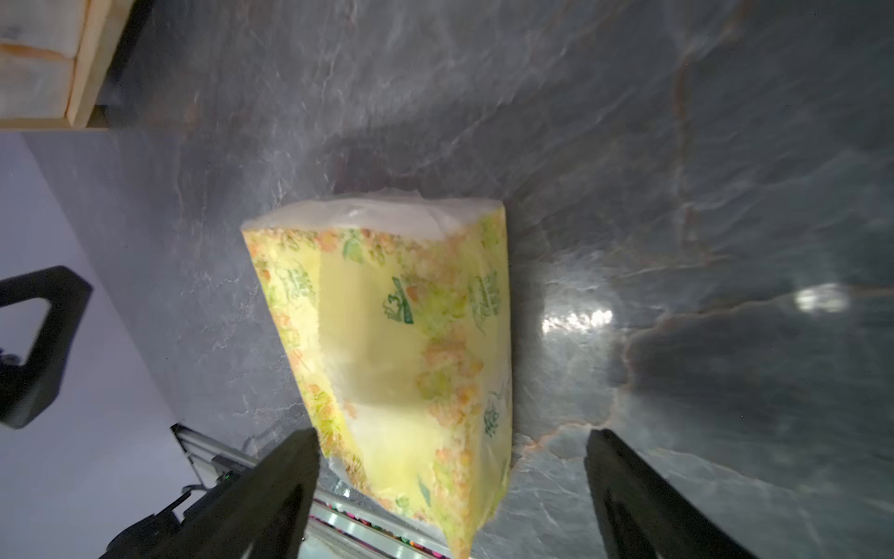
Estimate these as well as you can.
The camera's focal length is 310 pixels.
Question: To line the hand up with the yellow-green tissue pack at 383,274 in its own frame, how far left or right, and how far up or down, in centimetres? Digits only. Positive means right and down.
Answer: (-2.3, -4.8)

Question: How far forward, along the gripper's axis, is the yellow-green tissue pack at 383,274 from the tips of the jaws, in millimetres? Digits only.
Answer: 17

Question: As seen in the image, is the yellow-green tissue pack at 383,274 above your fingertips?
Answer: yes

